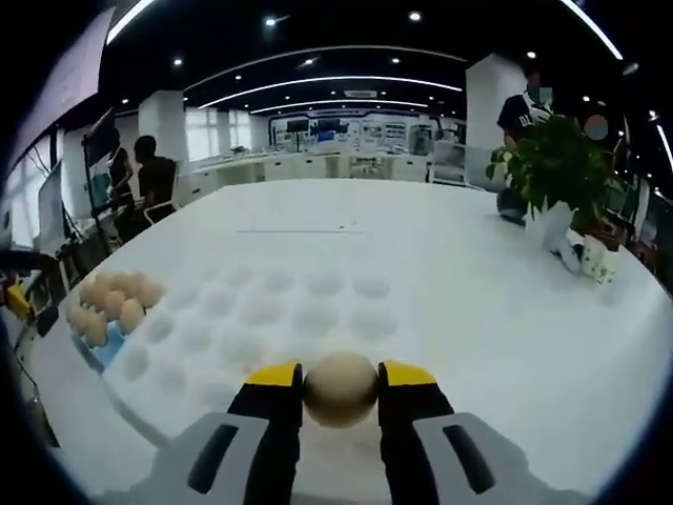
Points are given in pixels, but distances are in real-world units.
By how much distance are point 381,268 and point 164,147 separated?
182.23 inches

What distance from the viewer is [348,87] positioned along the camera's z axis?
479.9cm

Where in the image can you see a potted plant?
(555,163)

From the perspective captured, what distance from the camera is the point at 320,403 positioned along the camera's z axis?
0.296 feet

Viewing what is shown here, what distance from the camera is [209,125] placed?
177.00 inches

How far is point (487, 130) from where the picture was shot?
2.324m

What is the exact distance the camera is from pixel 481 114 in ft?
7.682

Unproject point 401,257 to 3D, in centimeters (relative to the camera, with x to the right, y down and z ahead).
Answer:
(9.8, -0.5, 34.7)

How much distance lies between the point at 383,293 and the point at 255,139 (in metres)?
6.958

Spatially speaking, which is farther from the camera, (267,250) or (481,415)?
(267,250)

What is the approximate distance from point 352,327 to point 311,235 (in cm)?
25.2

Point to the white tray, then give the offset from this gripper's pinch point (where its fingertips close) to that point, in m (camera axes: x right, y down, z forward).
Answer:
(263, 316), offset (-0.088, 0.001, 0.080)

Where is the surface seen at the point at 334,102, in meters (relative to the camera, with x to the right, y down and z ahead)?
(-0.151, -4.516, 5.201)

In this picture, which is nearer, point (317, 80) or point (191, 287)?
point (191, 287)

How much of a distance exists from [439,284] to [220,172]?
130.79 inches

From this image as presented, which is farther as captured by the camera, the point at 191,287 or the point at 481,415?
the point at 191,287

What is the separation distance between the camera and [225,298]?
22.4 centimetres

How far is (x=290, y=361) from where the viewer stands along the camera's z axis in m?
0.165

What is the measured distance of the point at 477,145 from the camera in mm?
2692
